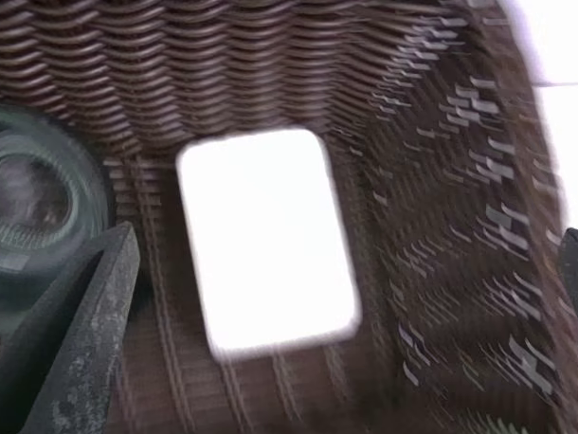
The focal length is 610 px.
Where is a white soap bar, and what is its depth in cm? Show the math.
Location: (263, 219)
Edges: (248, 134), (288, 347)
Apparent span = √((288 − 248)² + (347 − 134)²) = 217 px
Real span ≈ 10.1 cm
Distance from the camera = focal length × real span / apparent span = 610 × 10.1 / 217 = 28.4 cm
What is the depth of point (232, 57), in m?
0.231
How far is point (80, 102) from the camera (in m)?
0.242
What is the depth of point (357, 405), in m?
0.271
